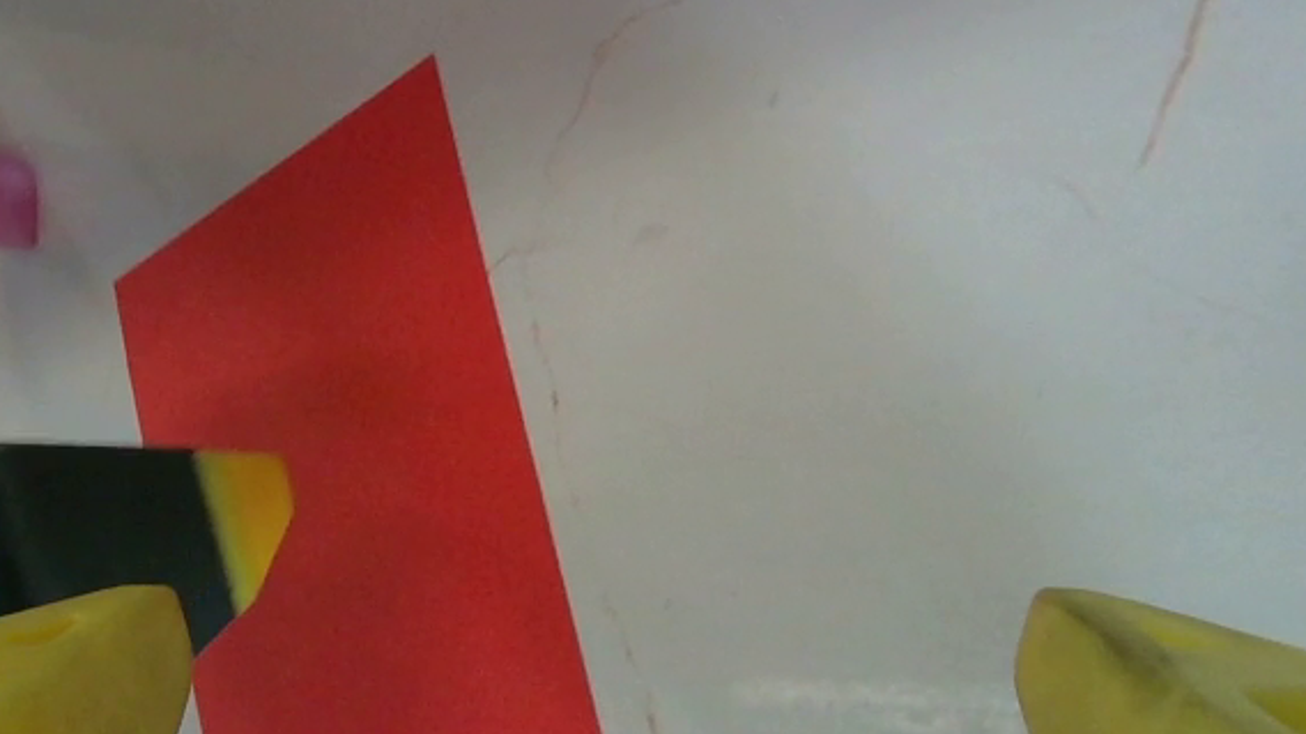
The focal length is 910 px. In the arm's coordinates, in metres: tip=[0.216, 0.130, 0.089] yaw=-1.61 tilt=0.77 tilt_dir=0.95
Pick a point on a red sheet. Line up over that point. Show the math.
Red sheet: at (398, 691)
Going straight down, the gripper lands at: (889, 482)
Gap right in the picture ≈ -0.136 m
Gap up in the picture ≈ -0.082 m
Picture right, in the arm's axes = (cos(yaw), sin(yaw)) = (cos(-1.61), sin(-1.61)) = (-0.039, -0.999)
Picture up, in the arm's axes = (-sin(yaw), cos(yaw)) = (0.999, -0.039)
Move = gap right × picture right + gap up × picture up = -0.136 × (-0.039, -0.999) + (-0.082) × (0.999, -0.039) = (-0.077, 0.139) m
New position = tip + move = (0.216, 0.130) + (-0.077, 0.139) = (0.139, 0.269) m
Length of the move = √((-0.077)² + 0.139²) = 0.159 m
Lined up to begin with (within 0.02 m)? 0.159 ≥ 0.02, so no
